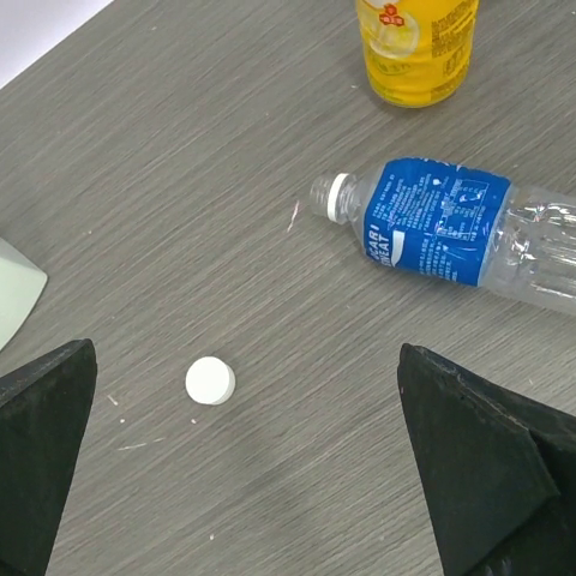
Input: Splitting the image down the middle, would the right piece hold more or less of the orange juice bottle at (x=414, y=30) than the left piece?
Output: more
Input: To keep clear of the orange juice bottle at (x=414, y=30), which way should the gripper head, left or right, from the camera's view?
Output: left
